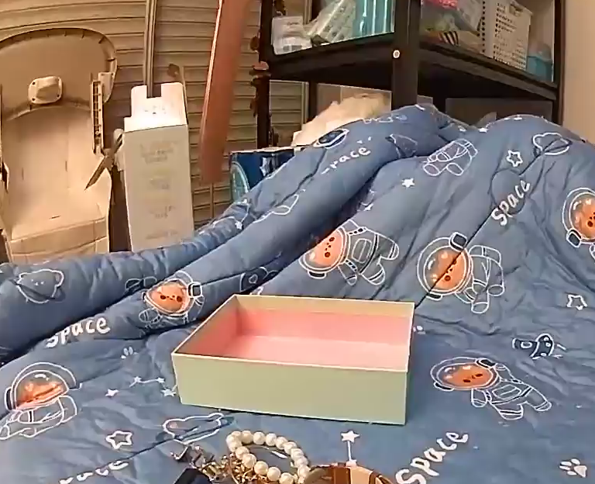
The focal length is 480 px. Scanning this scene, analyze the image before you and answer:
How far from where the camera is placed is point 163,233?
31.80 inches

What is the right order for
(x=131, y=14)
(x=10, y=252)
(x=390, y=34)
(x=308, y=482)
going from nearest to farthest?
1. (x=308, y=482)
2. (x=390, y=34)
3. (x=10, y=252)
4. (x=131, y=14)

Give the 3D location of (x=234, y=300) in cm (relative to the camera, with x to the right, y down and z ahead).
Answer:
(-7.0, 6.2, 52.0)

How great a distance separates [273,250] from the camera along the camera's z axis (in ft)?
1.919

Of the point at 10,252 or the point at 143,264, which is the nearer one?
the point at 143,264

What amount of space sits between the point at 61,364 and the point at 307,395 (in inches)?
10.04

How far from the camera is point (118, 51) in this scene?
1520 mm

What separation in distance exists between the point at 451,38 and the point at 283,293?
0.739 metres

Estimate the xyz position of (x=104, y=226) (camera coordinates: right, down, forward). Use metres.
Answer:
(-0.584, -0.065, 1.356)

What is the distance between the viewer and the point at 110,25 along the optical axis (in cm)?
148.0

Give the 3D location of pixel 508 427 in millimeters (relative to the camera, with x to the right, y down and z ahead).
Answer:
(161, 142, 322)

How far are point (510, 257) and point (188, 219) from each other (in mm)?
533

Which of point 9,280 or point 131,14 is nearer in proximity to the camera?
point 9,280

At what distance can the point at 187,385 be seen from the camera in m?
0.390

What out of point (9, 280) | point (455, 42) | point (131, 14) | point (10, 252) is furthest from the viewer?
point (131, 14)

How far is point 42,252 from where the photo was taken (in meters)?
1.236

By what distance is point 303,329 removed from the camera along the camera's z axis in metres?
0.510

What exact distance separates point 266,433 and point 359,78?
1047 mm

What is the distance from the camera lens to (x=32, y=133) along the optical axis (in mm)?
1346

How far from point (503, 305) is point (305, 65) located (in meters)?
0.794

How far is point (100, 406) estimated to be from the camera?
377 millimetres

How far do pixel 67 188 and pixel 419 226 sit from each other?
128.2cm

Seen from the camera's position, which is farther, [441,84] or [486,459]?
[441,84]
